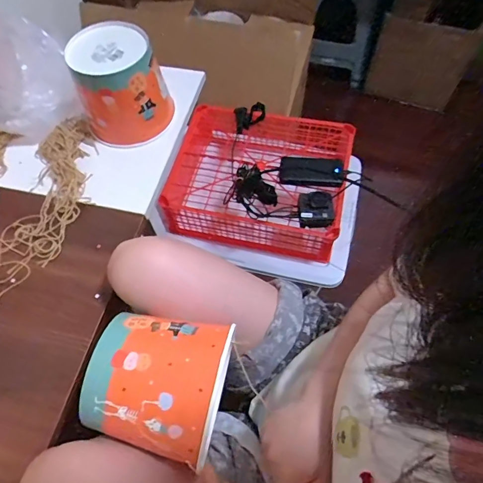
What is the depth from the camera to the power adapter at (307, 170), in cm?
96.2
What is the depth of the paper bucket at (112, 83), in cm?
63.0
